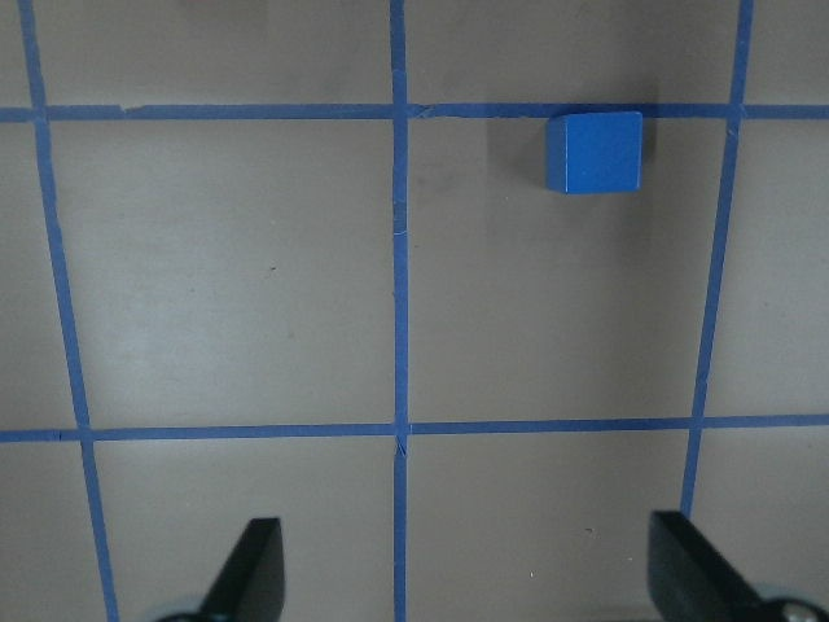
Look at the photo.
the blue block offset from fingertips along pointing direction (centimeters) = 23.8
Up/down to aim the fingers at the blue block (camera frame) = up
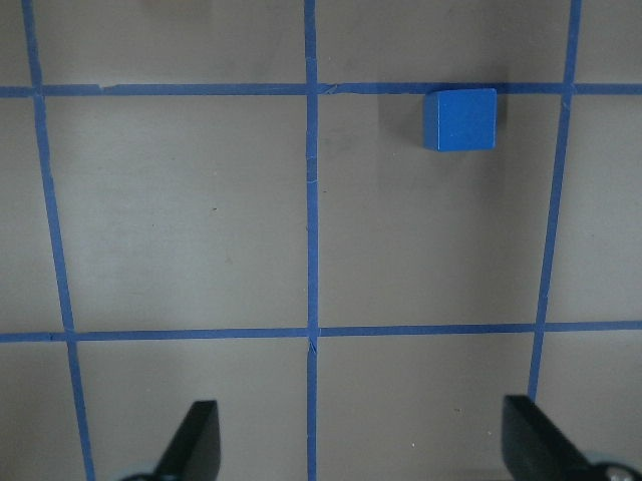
the blue block offset from fingertips along pointing direction (centimeters) = 24.4
Up/down to aim the fingers at the blue block (camera frame) = up
